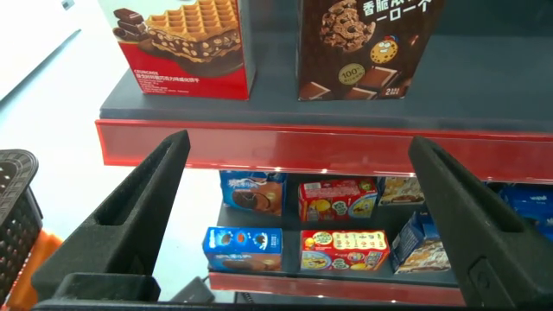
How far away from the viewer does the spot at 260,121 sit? 22.5 cm.
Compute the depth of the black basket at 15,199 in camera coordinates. The black basket at 15,199 sits about 24.7 cm away.
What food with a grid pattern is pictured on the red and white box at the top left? Waffle
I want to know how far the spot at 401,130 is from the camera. Roughly 21.6 cm.
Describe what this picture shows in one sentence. A black two-fingered gripper is in front of store-style shelves with red edges that hold boxes of packaged snacks.
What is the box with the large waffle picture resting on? The upper shelf
